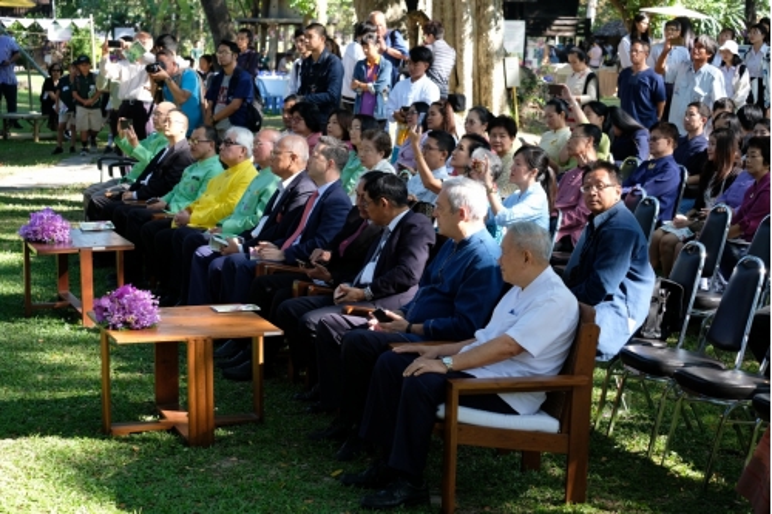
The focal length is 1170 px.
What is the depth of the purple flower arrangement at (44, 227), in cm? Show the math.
Edge pixels: (19, 229), (70, 229)
Actual span: about 36.3 cm
Span in pixels = 70 - 19 = 51 px
Depth = focal length * actual span / span in pixels = 1170 * 36.3 / 51 = 832.8 cm
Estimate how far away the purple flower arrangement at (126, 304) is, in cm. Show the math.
Edge pixels: (93, 307), (158, 307)
Actual span: about 31.5 cm
Span in pixels = 158 - 93 = 65 px
Depth = focal length * actual span / span in pixels = 1170 * 31.5 / 65 = 567.0 cm
